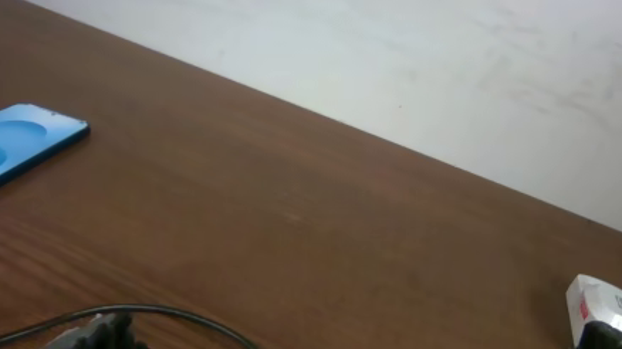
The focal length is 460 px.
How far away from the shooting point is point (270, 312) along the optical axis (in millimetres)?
326

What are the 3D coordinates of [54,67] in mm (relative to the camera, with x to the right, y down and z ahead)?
(-301, -127, 577)

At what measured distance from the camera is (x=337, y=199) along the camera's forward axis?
47.3 cm

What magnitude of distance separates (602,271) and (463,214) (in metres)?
0.164

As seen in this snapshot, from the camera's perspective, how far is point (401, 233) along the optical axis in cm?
44.7

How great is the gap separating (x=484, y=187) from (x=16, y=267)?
0.495 meters

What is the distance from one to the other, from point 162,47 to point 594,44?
0.578 metres

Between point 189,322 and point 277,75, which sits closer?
point 189,322

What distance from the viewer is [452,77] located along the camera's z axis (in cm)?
56.7

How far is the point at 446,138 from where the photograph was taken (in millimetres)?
601

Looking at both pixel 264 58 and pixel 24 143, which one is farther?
pixel 264 58

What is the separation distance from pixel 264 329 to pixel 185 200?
15.0 cm

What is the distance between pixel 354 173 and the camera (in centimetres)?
52.7

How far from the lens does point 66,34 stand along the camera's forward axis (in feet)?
2.212

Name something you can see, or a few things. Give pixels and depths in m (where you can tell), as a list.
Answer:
- socket (612,308): 0.321 m
- cable (235,336)

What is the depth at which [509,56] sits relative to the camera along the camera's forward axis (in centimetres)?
53.4

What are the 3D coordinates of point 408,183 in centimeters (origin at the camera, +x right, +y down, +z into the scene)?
(11.6, 1.1, 53.8)
